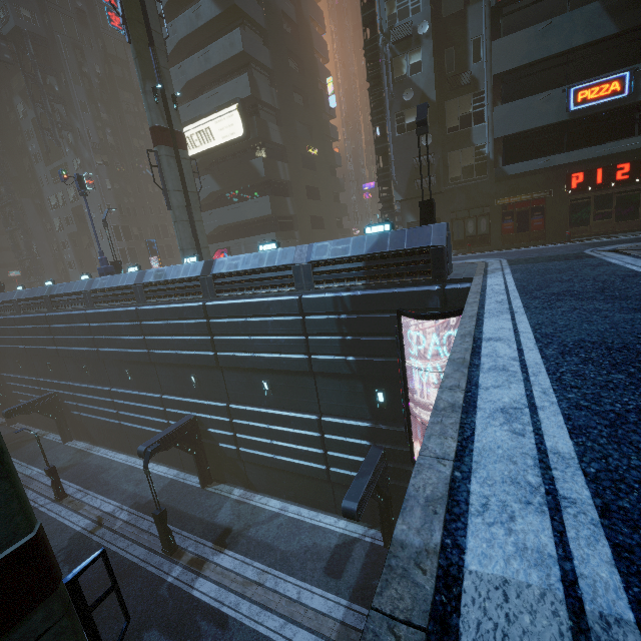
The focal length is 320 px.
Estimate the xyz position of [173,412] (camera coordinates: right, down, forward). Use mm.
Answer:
(-9636, 6018, 21047)

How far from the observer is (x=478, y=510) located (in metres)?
2.14

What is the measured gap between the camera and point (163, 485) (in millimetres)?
21547

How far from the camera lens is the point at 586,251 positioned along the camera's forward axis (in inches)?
517

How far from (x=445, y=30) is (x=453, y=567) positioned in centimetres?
2670

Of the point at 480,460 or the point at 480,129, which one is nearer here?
the point at 480,460

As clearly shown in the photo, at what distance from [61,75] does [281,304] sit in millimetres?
46996

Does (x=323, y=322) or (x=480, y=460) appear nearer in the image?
(x=480, y=460)

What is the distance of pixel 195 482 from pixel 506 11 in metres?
32.0

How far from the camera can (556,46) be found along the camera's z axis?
50.1 ft

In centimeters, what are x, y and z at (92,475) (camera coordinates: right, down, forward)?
(-1696, 1152, 2386)

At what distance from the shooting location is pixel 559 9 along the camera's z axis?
49.7 ft

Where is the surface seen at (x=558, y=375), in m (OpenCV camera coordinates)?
(2.73, 0.63, 3.68)

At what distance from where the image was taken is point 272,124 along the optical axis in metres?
27.5

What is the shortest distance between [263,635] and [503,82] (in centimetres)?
2740

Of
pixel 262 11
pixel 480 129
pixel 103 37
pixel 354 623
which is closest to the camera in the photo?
pixel 354 623

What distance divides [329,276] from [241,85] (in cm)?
2121

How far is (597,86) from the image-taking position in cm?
1494

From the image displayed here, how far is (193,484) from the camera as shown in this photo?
69.5ft

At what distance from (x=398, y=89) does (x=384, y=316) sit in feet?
53.3

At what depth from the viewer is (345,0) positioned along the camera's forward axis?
5128 centimetres

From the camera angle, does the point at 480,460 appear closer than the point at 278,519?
Yes

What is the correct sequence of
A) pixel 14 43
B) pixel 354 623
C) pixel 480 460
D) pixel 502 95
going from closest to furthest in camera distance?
pixel 480 460 < pixel 354 623 < pixel 502 95 < pixel 14 43
